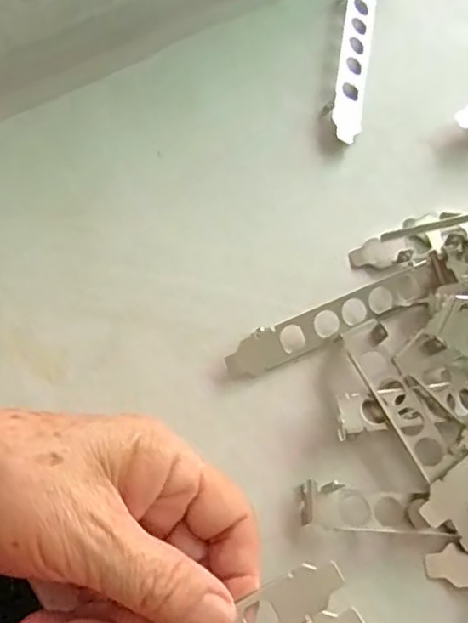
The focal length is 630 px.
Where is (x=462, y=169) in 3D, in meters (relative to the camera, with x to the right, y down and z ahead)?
(0.128, -0.079, 0.370)

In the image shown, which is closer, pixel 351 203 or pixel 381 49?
pixel 351 203

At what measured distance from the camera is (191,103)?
14.52 inches

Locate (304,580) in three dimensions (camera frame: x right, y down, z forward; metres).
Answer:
(0.027, 0.102, 0.233)

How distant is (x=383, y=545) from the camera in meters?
0.276

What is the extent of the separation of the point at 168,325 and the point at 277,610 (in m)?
0.147

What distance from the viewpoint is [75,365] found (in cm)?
30.5

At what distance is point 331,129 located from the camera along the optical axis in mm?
366

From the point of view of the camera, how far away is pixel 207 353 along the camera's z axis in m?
0.309

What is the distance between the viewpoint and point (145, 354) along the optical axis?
1.011ft

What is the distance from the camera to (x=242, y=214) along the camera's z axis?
13.57 inches

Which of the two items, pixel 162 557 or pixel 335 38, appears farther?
pixel 335 38

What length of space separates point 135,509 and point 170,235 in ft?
0.528

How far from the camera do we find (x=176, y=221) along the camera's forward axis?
13.40 inches

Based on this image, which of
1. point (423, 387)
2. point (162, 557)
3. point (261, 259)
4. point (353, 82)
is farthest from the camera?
point (353, 82)

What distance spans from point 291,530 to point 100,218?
0.188m

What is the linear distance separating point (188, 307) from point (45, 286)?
7.4cm

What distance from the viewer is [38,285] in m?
0.320

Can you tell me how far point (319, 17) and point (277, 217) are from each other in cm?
14.1

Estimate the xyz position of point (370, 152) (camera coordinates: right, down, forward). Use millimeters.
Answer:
(76, -88, 366)

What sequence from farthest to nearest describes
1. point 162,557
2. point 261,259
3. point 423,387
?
point 261,259 > point 423,387 > point 162,557

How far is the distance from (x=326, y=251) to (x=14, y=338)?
166mm

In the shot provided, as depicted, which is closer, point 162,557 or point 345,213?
point 162,557
